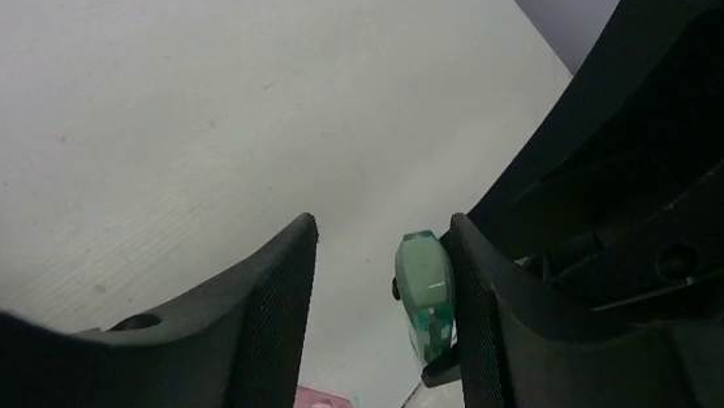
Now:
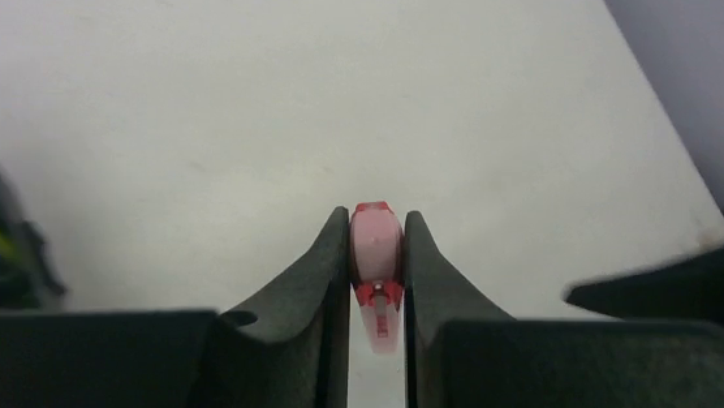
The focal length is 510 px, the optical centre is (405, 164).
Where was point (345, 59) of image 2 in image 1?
[204, 7]
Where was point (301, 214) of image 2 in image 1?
[188, 168]
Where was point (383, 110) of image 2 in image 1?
[255, 53]
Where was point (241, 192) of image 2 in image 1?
[115, 155]
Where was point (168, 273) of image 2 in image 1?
[47, 251]
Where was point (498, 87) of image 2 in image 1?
[369, 18]
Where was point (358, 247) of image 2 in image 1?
moved
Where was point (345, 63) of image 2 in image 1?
[205, 11]
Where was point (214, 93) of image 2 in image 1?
[60, 57]
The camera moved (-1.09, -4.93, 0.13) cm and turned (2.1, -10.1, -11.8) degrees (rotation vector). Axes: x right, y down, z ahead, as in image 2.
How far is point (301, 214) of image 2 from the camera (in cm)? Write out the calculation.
Match in image 1: (188, 168)
Lens distortion: small
With the camera's turn undone = (188, 168) rotated by (-2.1, 10.1, 11.8) degrees = (289, 153)
Shift in y = 153 - 214 = -61 px
Pixels from centre = 153 - 164 = -11 px
Depth = (focal length * move down - pixels from centre * move ahead) / shift = (510 * (-4.93) - (-11) * 0.13) / (-61) = (-2514.3 - (-1.43)) / (-61) = -2512.87 / (-61) = 41.2 cm
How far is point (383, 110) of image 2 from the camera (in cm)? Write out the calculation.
Match in image 1: (255, 53)
Lens distortion: small
With the camera's turn undone = (255, 53) rotated by (-2.1, 10.1, 11.8) degrees = (372, 57)
Shift in y = 57 - 110 = -53 px
Pixels from centre = 57 - 164 = -107 px
Depth = (focal length * move down - pixels from centre * move ahead) / shift = (510 * (-4.93) - (-107) * 0.13) / (-53) = (-2514.3 - (-13.91)) / (-53) = -2500.39 / (-53) = 47.2 cm
